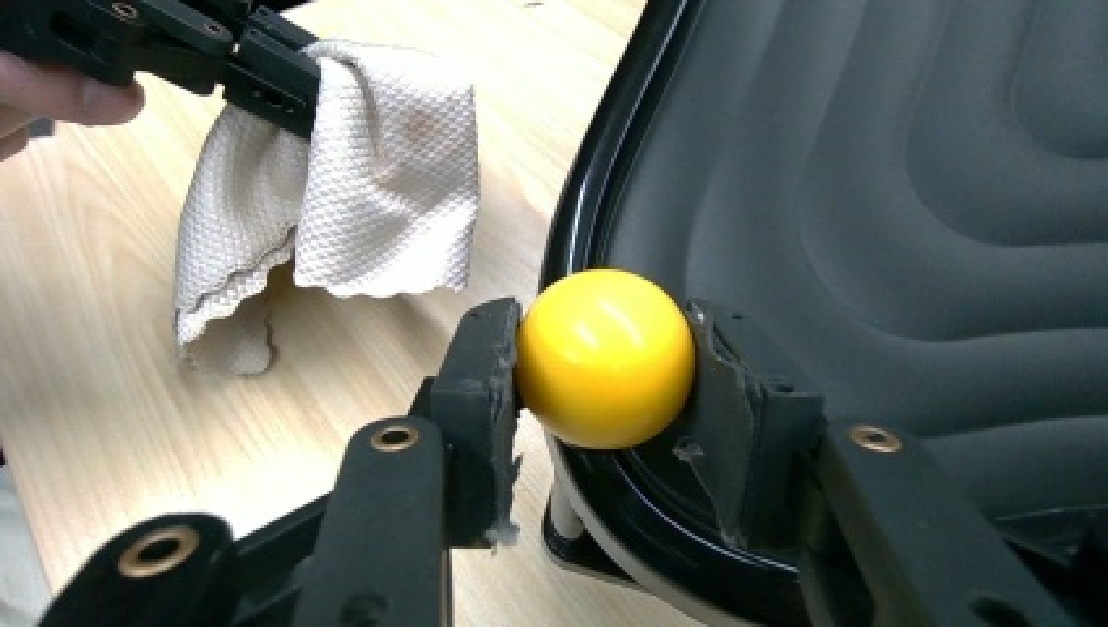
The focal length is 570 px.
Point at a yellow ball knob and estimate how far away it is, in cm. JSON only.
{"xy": [604, 356], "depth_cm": 9.6}
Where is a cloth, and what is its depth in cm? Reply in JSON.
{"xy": [354, 168], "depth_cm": 19.4}
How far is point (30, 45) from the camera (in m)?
0.140
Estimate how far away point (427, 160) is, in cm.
20.2
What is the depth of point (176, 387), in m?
0.249
